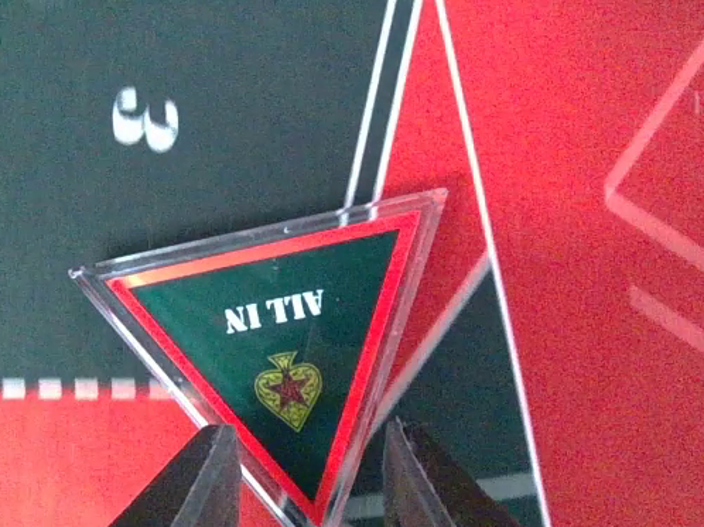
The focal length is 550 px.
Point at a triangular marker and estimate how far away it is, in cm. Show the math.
Position in the image: (267, 327)
Edges: (192, 419), (442, 205)
Size in pixels = sqrt((442 - 192)^2 + (419 - 205)^2) = 329 px
Physical size ≈ 6.3 cm
Distance = focal length * physical size / size in pixels = 550 * 6.3 / 329 = 10.5 cm
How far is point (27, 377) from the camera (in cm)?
11.0
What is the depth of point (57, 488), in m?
0.108
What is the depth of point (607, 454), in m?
0.100
